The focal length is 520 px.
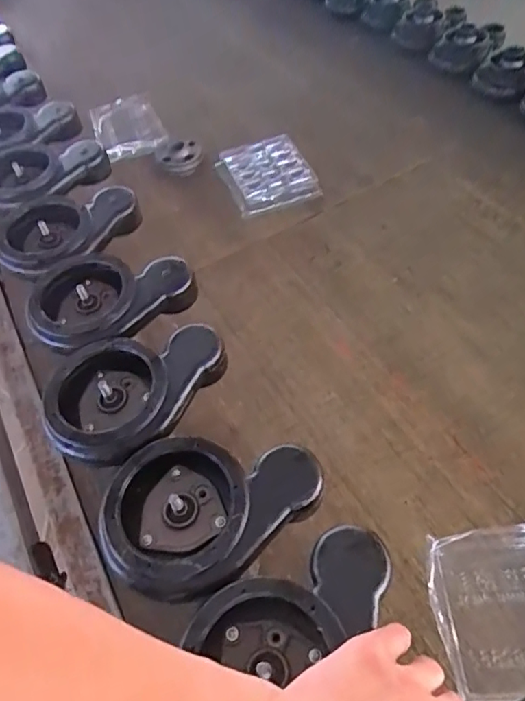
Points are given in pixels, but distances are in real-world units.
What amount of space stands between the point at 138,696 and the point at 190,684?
25 mm

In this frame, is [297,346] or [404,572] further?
[297,346]

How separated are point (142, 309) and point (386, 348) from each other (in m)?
0.336

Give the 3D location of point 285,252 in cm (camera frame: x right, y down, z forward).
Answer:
(3.6, -15.3, 81.3)

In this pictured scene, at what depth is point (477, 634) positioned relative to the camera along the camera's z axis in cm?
48.3

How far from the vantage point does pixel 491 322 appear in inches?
27.92

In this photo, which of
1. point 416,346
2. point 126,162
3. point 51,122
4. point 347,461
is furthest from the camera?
point 126,162

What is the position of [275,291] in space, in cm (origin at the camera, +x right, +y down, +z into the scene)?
(1.9, -8.9, 77.8)

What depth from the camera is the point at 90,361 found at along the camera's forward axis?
1.622ft

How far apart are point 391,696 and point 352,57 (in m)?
1.354

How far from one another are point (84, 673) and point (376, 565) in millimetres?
211

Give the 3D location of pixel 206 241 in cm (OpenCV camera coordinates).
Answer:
(-9.3, -18.3, 86.7)

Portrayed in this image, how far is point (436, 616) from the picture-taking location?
0.488 meters

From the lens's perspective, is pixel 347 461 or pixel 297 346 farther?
pixel 297 346

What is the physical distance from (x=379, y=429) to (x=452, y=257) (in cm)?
32.4

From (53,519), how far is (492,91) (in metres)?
1.081

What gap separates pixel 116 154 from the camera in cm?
103.5

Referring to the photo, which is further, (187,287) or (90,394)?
(187,287)

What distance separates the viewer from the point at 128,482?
1.330 feet

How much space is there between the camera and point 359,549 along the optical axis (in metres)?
0.365

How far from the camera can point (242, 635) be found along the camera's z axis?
13.90 inches

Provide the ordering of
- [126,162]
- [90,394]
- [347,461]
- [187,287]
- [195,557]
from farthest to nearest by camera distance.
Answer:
[126,162], [347,461], [187,287], [90,394], [195,557]

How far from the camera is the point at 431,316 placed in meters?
0.721
